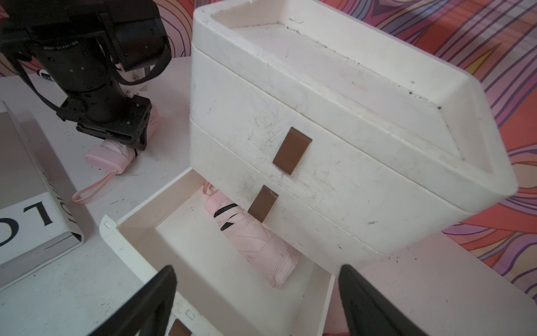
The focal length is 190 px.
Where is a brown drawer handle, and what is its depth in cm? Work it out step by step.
Pixel: (295, 144)
Edge pixels: (280, 168), (302, 133)
Size in pixels = √((302 − 280)² + (168 − 133)²) = 41 px
Actual size ≈ 3.6 cm
Distance = focal length × actual size ÷ size in pixels = 190 × 3.6 ÷ 41 = 16.7 cm
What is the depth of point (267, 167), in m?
0.20
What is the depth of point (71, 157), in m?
0.32
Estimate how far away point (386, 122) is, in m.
0.13
